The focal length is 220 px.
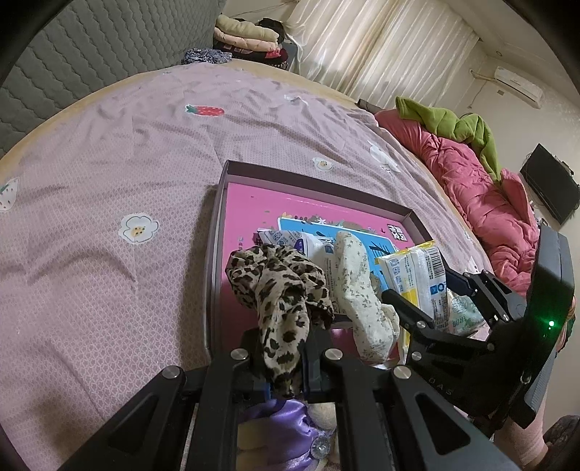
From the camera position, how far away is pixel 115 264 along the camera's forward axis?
134mm

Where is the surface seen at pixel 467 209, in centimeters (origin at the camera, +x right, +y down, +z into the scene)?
(67.3, -16.5, 62.0)

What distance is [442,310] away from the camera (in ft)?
0.546

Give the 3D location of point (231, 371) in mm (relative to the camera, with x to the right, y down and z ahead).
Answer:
(-19, 41, 68)

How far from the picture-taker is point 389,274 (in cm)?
17.2

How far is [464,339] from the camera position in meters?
0.110

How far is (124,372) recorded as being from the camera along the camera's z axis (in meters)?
0.092

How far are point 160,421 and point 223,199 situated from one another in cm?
20.2

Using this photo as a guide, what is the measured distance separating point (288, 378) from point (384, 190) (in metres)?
0.386

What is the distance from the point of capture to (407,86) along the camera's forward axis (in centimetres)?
190.7

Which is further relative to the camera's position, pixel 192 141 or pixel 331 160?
pixel 331 160

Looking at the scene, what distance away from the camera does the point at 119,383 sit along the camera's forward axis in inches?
3.34

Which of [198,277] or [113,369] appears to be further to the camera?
[198,277]

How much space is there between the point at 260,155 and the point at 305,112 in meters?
0.289

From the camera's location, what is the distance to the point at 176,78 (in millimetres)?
392

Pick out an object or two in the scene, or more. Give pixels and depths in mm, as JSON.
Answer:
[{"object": "bed", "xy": [109, 181], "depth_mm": 168}, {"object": "pink box", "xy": [239, 203], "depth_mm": 227}, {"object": "leopard-print scrunchie", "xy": [279, 286], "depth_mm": 100}]

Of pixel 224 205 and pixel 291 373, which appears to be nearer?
pixel 291 373

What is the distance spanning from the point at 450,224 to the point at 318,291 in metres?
0.542
